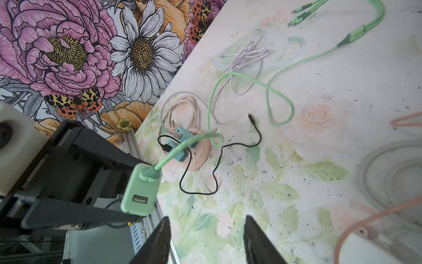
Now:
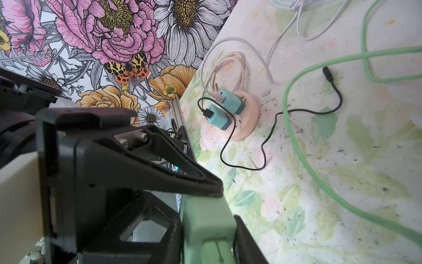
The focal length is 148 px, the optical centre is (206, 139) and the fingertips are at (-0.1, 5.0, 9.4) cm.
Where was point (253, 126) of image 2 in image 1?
[205, 157]
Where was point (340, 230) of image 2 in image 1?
[270, 230]
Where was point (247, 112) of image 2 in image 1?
[200, 145]
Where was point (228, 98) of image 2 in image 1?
[184, 134]
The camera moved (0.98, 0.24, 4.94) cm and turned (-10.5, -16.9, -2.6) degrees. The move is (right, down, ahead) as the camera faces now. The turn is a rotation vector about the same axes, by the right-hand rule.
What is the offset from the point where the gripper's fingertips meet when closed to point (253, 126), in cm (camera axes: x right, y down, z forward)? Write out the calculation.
In image 1: (205, 157)
Lens distortion: small
With the camera's turn undone = (205, 157) rotated by (10.5, 16.9, 2.6) degrees = (250, 131)
Parallax in y = 131 - 126 = 5 px, too small to triangulate
Estimated depth: about 29.8 cm
Right of the camera: about 9.3 cm
Down from the camera: about -2.5 cm
From the fingertips = (right, down, depth) - fingertips = (9.3, -2.5, 29.8) - (-0.1, 5.0, 9.4) = (9.4, -7.5, 20.4) cm
Between the fingers? no
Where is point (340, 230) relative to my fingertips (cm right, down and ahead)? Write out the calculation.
In image 1: (270, 230)
Lens distortion: small
With the camera's turn undone = (270, 230) rotated by (10.5, 16.9, 2.6) degrees = (317, 212)
Parallax in x = 317 - 340 = -23 px
Pixels from centre = 317 - 206 = 111 px
Depth = (focal length * move right - pixels from centre * move ahead) / parallax = (148 * 0.98 - 111 * 4.94) / (-23) = (145.04 - 548.34) / (-23) = -403.3 / (-23) = 17.5 cm
Right of the camera: about 15.9 cm
Down from the camera: about 10.1 cm
From the fingertips = (right, down, depth) - fingertips = (15.9, 10.1, 17.5) - (-0.1, 5.0, 9.4) = (16.0, 5.1, 8.1) cm
Between the fingers? no
